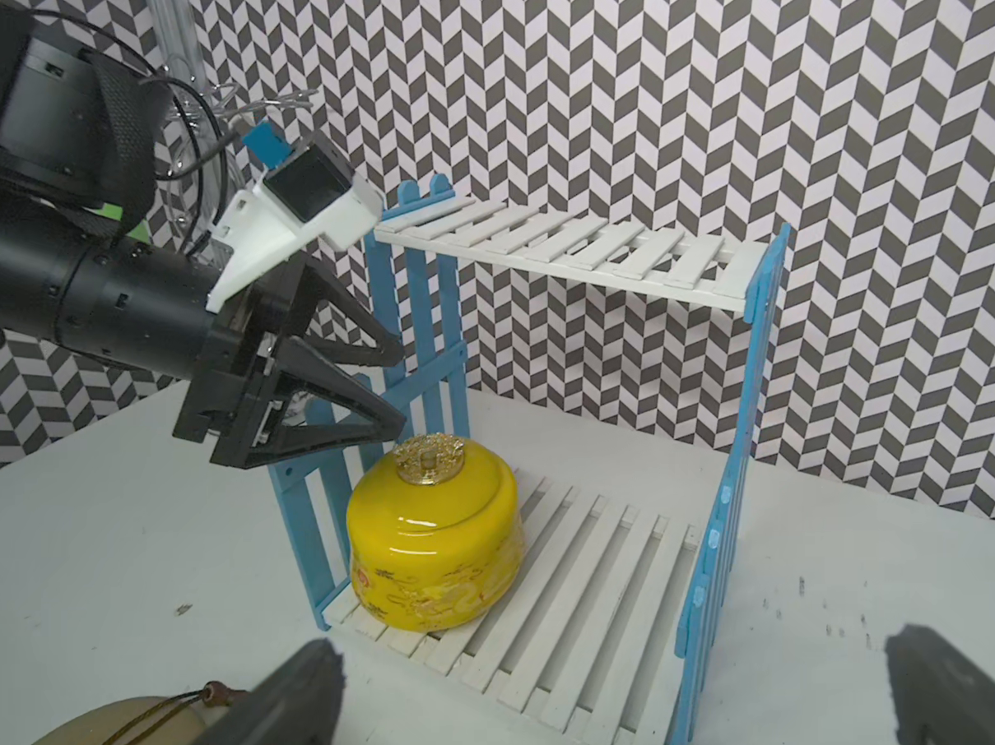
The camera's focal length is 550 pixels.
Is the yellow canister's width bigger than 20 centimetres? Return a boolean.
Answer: false
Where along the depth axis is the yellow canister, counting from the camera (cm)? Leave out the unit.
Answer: 38.2
